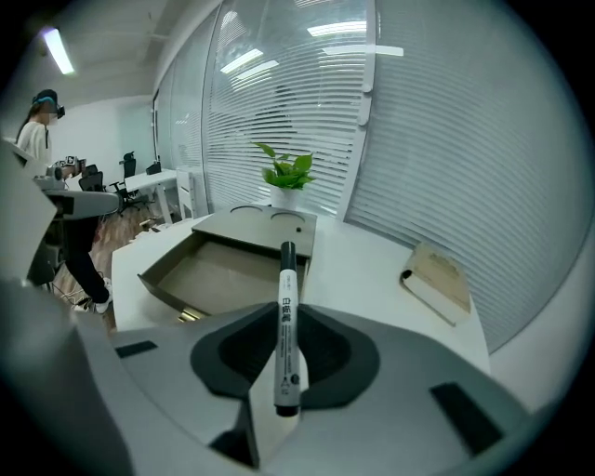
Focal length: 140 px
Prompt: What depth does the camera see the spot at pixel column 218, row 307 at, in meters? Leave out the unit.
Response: 0.171

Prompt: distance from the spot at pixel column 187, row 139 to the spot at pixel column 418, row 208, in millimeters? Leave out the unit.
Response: 1676

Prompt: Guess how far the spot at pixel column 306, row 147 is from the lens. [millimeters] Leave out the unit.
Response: 475

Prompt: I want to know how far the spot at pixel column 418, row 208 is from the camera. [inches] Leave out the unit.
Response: 13.5

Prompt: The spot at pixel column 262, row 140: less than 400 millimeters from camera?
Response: Nope

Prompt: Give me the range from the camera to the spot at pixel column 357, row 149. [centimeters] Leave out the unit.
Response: 37.0

